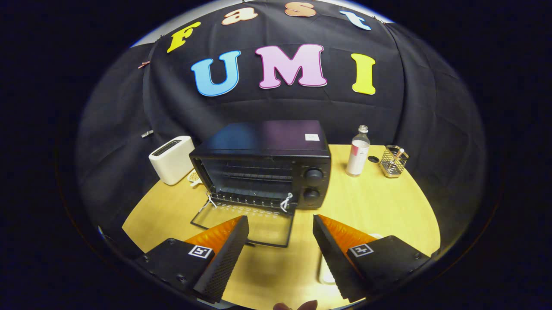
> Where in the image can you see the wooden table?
column 379, row 206
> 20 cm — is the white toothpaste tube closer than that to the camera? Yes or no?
No white toothpaste tube in view, so I can't say.
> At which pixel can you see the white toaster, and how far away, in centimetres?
column 172, row 159, 45.4 cm
